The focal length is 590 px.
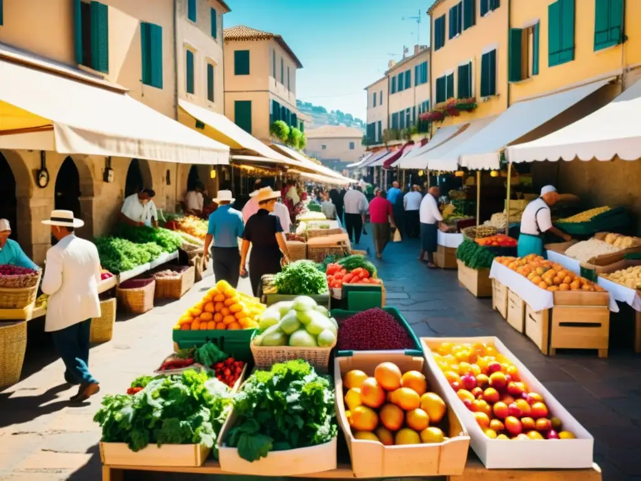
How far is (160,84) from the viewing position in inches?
565

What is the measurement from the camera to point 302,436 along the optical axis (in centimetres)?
332

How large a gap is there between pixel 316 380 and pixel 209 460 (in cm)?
78

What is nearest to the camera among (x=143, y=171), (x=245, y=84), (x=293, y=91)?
(x=143, y=171)

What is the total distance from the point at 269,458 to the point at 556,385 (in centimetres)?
392

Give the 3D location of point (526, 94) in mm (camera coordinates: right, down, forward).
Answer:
(5198, -3679, 15008)

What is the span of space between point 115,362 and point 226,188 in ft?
43.5

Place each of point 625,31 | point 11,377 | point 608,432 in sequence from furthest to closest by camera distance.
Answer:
point 625,31 > point 11,377 > point 608,432

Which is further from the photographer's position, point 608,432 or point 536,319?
point 536,319

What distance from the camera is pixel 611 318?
24.9ft

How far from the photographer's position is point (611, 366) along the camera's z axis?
6.69 m

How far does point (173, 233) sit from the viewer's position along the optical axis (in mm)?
11578

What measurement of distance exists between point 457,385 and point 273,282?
288cm

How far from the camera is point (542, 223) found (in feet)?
29.9

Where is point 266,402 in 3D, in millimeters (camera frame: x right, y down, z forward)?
(-305, 923, 3387)

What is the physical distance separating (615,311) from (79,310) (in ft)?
19.5

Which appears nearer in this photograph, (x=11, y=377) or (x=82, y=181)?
(x=11, y=377)

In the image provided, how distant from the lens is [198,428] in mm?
3320

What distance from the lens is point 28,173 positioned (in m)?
8.77

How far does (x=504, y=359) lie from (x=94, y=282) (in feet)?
12.6

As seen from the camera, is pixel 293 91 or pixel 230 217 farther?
pixel 293 91

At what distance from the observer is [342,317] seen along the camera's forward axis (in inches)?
211

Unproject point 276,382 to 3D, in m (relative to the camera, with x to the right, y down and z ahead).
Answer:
(-0.26, 0.83, 3.48)
